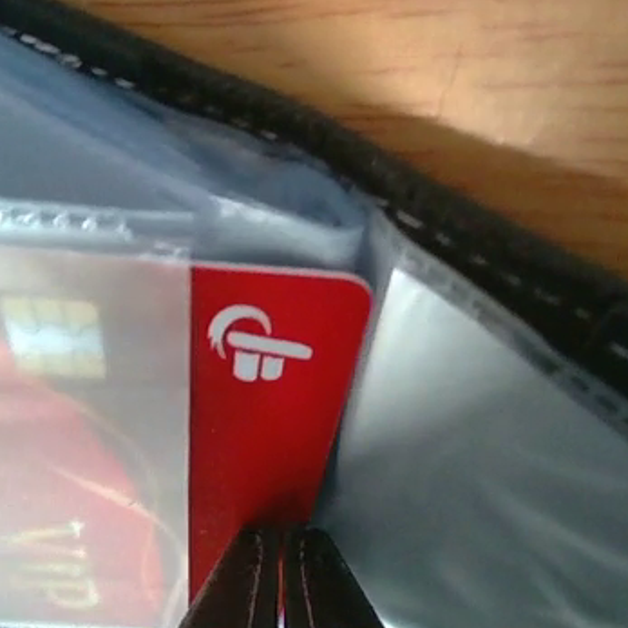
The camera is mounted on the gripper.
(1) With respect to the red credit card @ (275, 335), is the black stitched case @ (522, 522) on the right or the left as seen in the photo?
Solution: right
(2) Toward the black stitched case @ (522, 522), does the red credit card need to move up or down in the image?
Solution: down
